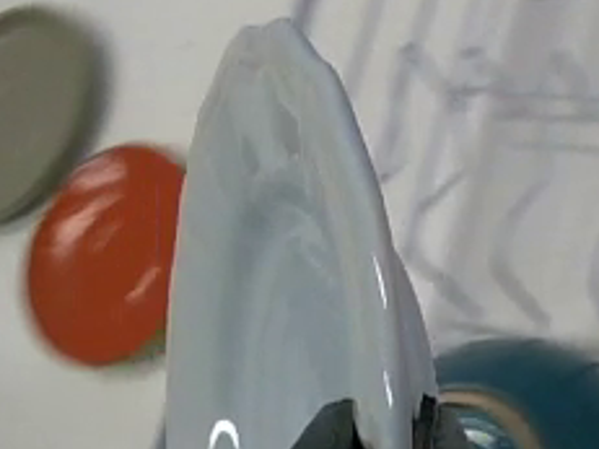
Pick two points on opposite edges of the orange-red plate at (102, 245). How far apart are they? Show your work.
Actual size ~ 11.6 cm
Opposite edges: (88, 364), (113, 148)
Size in the image = sqrt((113 - 88)**2 + (364 - 148)**2) = 217 px
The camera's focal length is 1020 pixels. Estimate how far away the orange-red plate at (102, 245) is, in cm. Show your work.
Distance = focal length * actual size / size in the image = 1020 * 11.6 / 217 = 54.5 cm
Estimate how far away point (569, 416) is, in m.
0.32
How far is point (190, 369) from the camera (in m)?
0.23
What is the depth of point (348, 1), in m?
0.52
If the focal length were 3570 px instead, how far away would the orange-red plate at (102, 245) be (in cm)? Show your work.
Distance = focal length * actual size / size in the image = 3570 * 11.6 / 217 = 190.8 cm
